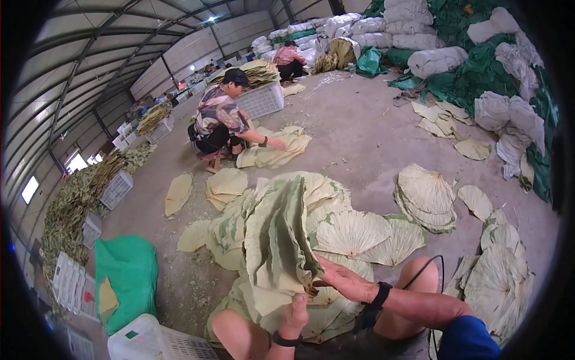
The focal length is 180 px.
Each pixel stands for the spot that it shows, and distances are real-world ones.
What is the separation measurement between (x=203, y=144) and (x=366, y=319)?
149.7 cm

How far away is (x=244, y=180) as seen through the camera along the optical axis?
1.423m

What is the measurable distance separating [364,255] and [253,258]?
0.701 metres

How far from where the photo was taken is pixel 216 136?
1.460 meters

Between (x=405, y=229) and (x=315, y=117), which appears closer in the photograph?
(x=405, y=229)

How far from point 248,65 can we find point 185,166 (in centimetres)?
133.8

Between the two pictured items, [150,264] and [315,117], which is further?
[315,117]

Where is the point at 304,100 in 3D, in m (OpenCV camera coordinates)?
(0.240, -0.844, 2.099)

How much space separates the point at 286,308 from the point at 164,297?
113.4cm

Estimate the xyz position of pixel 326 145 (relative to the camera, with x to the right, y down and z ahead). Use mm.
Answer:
(324, -193, 1376)

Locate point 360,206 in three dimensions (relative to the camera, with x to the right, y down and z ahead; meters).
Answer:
(0.403, 0.189, 0.911)

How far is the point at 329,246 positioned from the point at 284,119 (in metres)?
1.406

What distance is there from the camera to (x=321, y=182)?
1.048 metres

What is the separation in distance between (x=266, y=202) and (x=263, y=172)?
1.173 m

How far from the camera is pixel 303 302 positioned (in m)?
0.253

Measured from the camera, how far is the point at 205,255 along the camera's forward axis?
41.12 inches

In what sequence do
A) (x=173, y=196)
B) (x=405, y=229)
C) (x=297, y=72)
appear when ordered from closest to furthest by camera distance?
(x=405, y=229)
(x=173, y=196)
(x=297, y=72)

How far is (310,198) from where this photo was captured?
0.950 meters

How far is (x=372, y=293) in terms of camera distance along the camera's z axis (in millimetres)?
246

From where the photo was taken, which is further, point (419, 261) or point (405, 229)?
point (405, 229)

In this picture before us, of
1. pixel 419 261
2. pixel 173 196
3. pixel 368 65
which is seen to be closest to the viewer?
pixel 419 261

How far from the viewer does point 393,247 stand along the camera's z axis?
0.690m

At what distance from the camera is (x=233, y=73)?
3.998 ft
